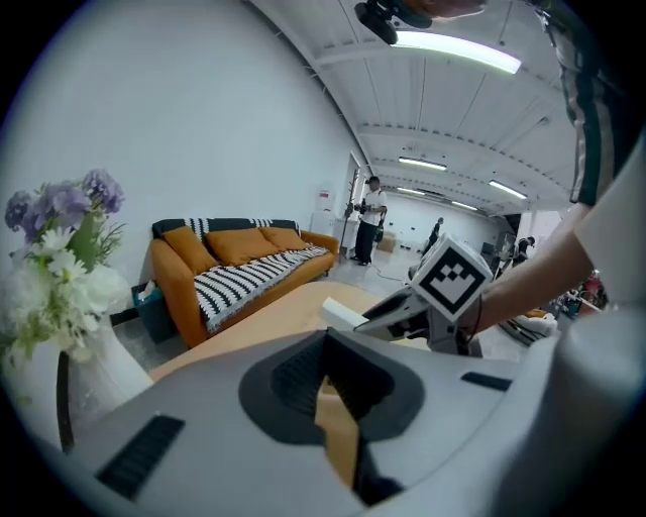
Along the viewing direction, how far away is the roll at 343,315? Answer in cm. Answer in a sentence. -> The range from the camera to the roll at 343,315 is 24.2 centimetres.
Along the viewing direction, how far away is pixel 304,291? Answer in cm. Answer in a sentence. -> The range from the camera to pixel 304,291 is 68.0 centimetres.
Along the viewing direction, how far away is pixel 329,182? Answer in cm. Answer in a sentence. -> The range from the camera to pixel 329,182 is 237.3 centimetres.
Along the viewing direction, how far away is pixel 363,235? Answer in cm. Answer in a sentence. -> The range from the camera to pixel 363,235 is 277.7 centimetres.
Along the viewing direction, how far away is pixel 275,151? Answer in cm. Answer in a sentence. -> The range from the camera to pixel 275,151 is 137.1 centimetres.
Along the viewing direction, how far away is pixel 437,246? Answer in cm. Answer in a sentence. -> The range from the camera to pixel 437,246 is 13.6 centimetres.
